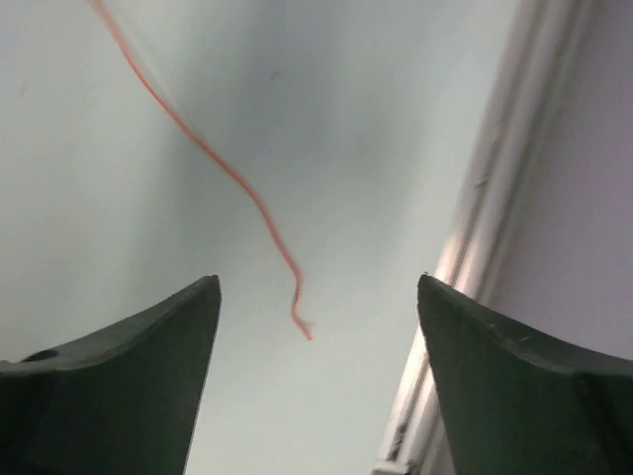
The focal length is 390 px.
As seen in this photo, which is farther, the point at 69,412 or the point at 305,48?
the point at 305,48

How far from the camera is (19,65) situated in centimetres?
24.3

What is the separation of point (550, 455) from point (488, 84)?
255mm

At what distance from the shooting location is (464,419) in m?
0.100

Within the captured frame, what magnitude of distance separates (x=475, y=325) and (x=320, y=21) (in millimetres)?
228

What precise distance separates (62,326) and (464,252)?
297 millimetres

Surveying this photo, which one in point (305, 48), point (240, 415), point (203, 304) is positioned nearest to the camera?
point (203, 304)

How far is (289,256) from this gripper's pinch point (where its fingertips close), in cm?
12.7

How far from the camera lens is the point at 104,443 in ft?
0.232

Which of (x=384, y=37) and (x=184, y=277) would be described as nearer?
(x=384, y=37)

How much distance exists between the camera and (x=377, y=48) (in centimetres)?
25.4

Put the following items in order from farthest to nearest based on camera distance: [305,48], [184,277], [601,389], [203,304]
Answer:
[184,277], [305,48], [203,304], [601,389]

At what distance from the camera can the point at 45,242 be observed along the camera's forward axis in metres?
0.263

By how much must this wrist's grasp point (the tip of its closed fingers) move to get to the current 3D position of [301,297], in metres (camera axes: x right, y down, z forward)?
(-0.013, 0.025, 0.131)

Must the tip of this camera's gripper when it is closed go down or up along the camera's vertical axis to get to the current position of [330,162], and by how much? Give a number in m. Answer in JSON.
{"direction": "up", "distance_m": 0.070}

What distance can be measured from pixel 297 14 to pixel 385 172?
0.117 metres

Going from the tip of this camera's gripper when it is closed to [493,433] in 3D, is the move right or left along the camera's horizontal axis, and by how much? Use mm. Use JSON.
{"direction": "right", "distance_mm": 39}

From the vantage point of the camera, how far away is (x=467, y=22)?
254mm

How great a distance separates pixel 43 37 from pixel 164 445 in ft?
0.879

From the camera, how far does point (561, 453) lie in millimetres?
64

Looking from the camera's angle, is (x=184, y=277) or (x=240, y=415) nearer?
(x=184, y=277)

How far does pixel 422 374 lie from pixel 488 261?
101 mm

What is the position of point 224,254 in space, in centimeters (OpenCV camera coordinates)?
(-6.8, 1.0, 27.2)

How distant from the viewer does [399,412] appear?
30.3 cm

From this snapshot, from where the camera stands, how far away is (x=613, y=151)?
239 millimetres

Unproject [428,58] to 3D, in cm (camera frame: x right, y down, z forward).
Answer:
(7.2, -12.1, 25.7)

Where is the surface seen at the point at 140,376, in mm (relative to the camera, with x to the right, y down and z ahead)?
(-39, 30, 83)
